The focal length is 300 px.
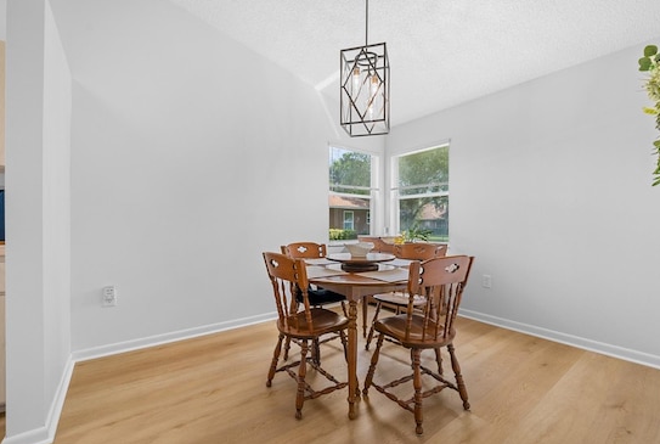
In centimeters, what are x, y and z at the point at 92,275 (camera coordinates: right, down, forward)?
(-180, 42, 240)

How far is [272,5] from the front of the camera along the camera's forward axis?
2585 millimetres

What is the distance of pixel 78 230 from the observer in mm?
2356

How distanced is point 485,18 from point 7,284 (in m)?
3.34

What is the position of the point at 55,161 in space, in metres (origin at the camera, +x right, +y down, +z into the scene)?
(-1.54, -0.34, 1.81)

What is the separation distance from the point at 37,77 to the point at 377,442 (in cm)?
237

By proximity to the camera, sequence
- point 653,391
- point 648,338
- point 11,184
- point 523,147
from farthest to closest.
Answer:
point 523,147
point 648,338
point 653,391
point 11,184

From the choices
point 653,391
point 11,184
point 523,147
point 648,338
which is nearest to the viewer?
point 11,184

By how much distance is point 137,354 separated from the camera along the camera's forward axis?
8.02 feet

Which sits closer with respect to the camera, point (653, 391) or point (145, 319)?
point (653, 391)

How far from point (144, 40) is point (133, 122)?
694 mm

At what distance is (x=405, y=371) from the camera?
6.98 ft

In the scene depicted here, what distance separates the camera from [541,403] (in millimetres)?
1695

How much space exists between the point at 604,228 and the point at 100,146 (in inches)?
161

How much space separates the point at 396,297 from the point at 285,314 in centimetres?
100

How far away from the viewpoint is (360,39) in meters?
2.84

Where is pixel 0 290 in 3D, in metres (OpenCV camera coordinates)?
(-1.74, 0.37, 1.69)

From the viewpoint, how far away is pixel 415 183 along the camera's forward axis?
4205mm

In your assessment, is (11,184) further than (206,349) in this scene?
No

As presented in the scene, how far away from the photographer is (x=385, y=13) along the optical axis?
2.44 metres

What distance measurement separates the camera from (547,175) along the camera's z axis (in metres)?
2.76

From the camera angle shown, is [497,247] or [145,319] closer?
[145,319]

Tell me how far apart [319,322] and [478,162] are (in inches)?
103
